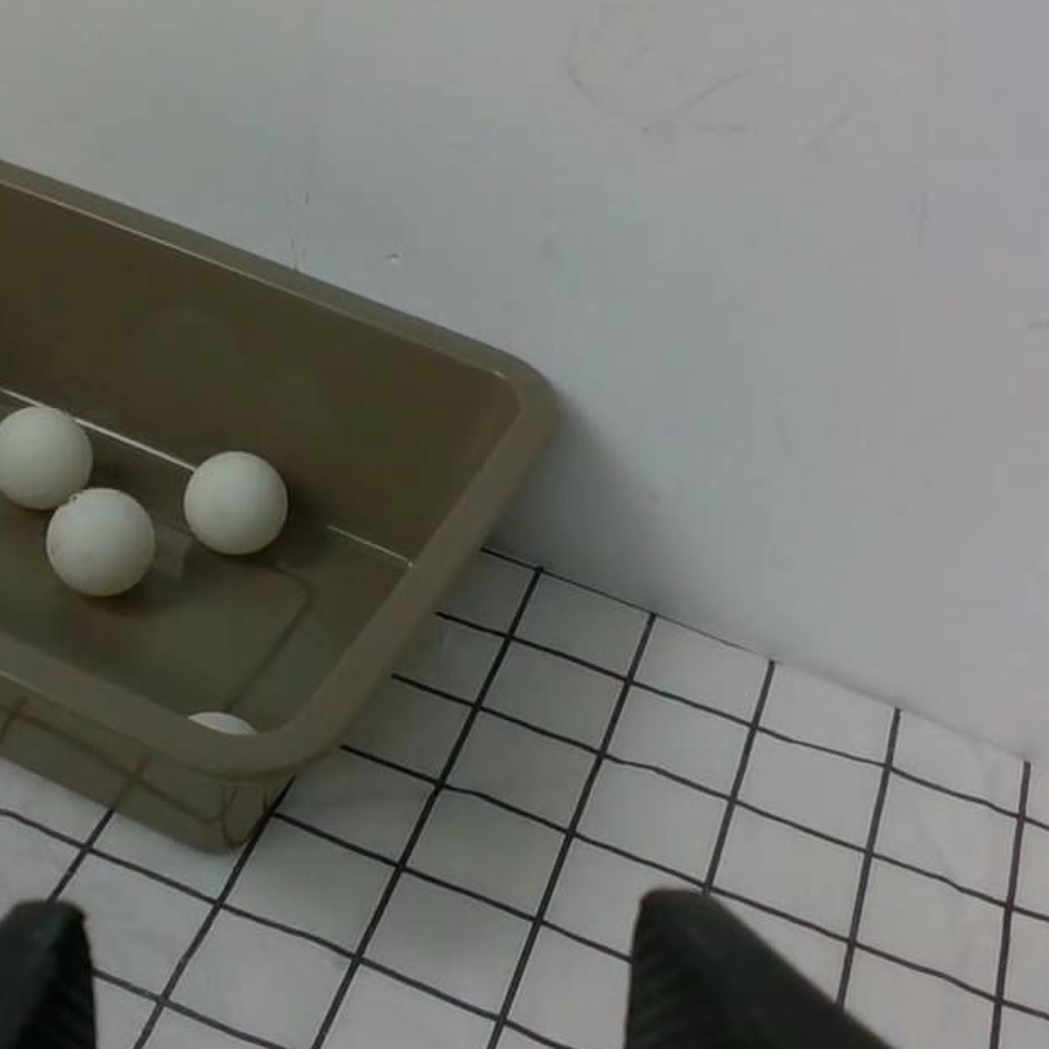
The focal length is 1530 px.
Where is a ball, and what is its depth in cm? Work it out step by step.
Position in the image: (38, 443)
Edge pixels: (40, 407), (40, 509)
Apparent size = 509 - 407 = 102 px
Physical size: about 3.9 cm
Depth = focal length * physical size / apparent size = 1530 * 3.9 / 102 = 58.5 cm
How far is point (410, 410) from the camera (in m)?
0.572
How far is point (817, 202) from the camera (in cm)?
47.2
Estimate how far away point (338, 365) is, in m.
0.575
